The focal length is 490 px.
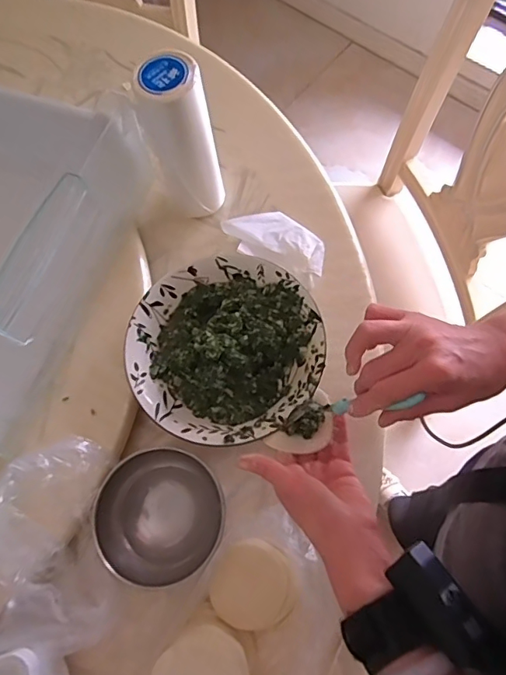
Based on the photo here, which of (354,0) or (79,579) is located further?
(354,0)

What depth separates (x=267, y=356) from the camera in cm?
52.3

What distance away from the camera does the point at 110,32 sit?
0.721 meters

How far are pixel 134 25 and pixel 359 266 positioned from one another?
50.9 cm

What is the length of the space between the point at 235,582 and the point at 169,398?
0.190 m

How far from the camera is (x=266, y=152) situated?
25.92 inches

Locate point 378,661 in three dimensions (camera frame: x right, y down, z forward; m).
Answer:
(0.084, 0.217, 0.331)

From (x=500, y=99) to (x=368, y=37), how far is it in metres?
0.976

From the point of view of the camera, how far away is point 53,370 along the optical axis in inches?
20.96

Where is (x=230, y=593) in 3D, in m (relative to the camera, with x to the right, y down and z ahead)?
(-0.021, 0.242, 0.470)

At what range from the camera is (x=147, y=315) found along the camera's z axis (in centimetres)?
53.6

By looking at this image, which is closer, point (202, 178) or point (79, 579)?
point (79, 579)

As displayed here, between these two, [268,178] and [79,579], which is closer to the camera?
[79,579]

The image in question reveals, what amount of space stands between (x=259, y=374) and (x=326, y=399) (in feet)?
0.277

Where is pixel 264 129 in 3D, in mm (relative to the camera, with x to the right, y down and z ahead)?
(17, -292, 673)

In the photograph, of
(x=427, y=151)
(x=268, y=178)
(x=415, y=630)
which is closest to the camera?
(x=415, y=630)

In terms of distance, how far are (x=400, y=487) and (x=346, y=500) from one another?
0.780 meters

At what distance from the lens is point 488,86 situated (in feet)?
4.310

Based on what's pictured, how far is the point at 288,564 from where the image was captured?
1.555 ft

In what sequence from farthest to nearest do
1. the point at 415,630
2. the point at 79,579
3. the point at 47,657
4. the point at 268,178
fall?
the point at 268,178 > the point at 79,579 > the point at 47,657 > the point at 415,630

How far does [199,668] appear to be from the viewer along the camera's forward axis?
0.417 metres

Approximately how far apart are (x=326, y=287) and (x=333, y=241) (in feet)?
0.213

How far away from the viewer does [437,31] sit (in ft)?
4.314
